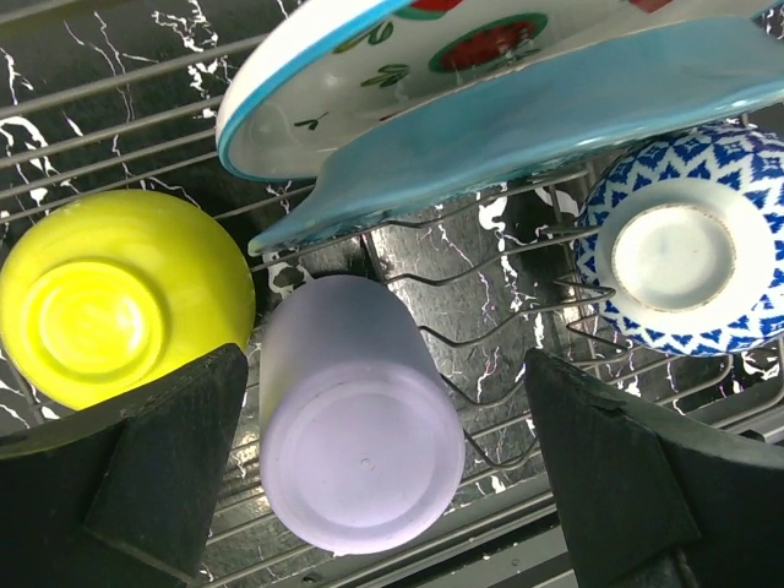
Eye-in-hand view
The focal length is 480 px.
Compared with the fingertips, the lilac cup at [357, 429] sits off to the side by 8 mm to the left.
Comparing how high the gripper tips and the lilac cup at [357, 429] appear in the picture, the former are higher.
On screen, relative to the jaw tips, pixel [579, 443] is lower.
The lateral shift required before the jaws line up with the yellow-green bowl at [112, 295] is 107 mm to the left.
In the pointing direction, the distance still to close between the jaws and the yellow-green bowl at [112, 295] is 37 mm.
